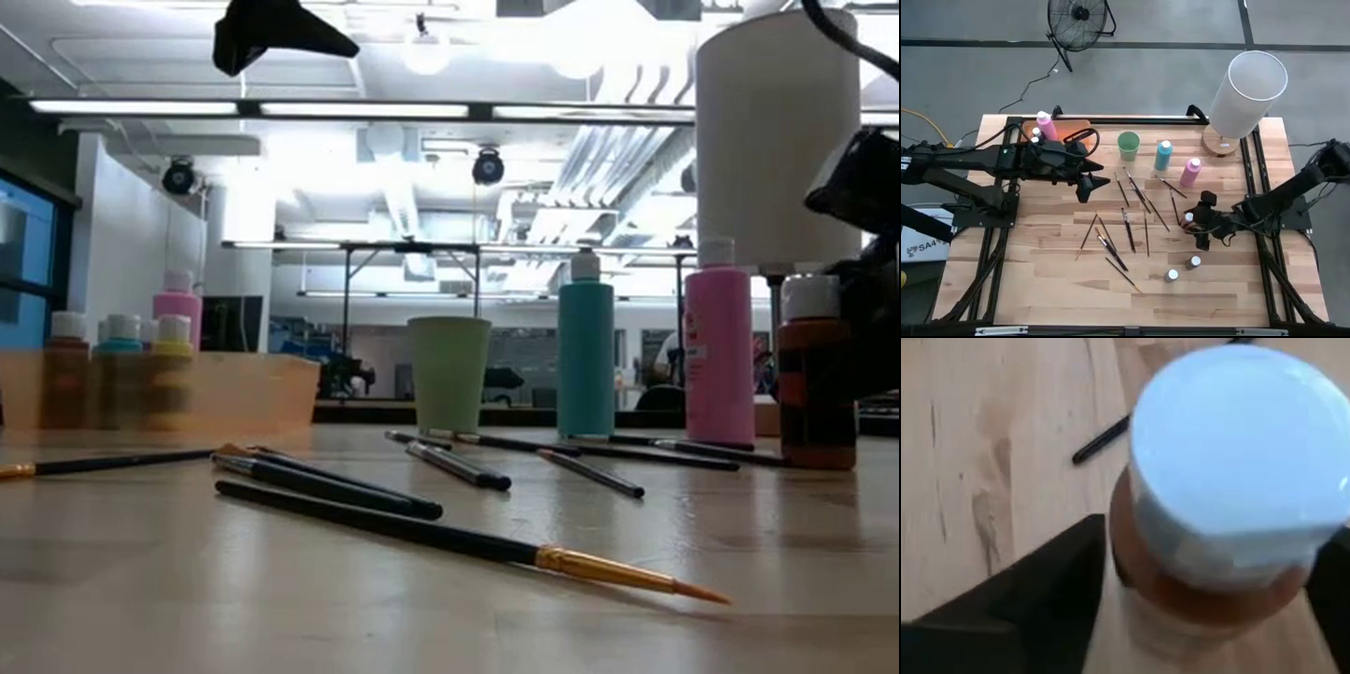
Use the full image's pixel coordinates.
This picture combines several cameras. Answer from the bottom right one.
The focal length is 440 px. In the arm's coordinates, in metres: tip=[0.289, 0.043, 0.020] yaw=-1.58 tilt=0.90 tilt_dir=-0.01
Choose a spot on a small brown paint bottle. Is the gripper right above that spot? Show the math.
Small brown paint bottle: pixel (1234, 513)
Spot straight below the gripper: (1197, 566)
Gap right in the image ≈ -0.004 m
Gap up in the image ≈ -0.022 m (as if seen from straight overhead; perspective puts the point's pixel above the landing spot)
Image right, in the arm's axes = (cos(yaw), sin(yaw)) = (cos(-1.58), sin(-1.58)) = (-0.009, -1.000)
Image up, in the arm's axes = (-sin(yaw), cos(yaw)) = (1.000, -0.009)
Move = gap right × image right + gap up × image up = -0.004 × (-0.009, -1.000) + (-0.022) × (1.000, -0.009) = (-0.022, 0.004) m
Target = tip + move = (0.289, 0.043) + (-0.022, 0.004) = (0.267, 0.047) m
Length of the move = √((-0.022)² + 0.004²) = 0.022 m
Lined up (within 0.02 m)? 0.022 ≥ 0.02, so no
